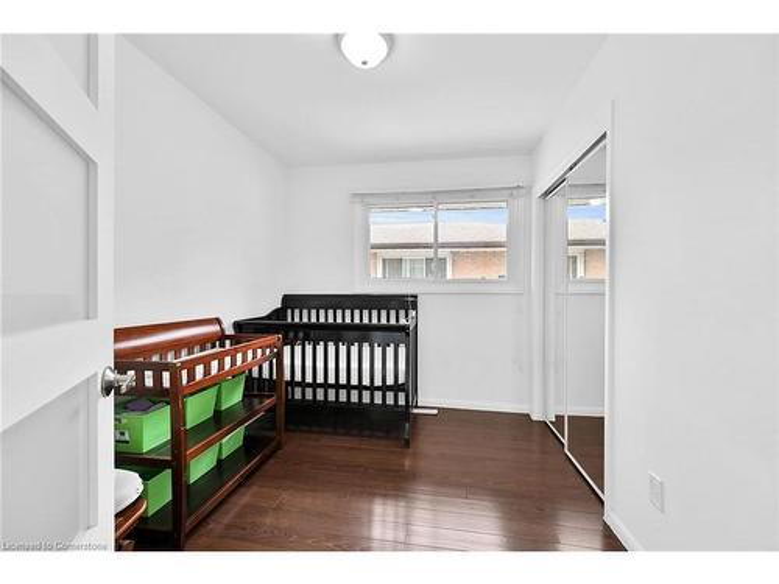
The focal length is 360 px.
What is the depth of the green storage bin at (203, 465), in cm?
191.8
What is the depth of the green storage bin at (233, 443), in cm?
220.6
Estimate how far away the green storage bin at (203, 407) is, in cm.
195.1
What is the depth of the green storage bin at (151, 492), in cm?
163.6
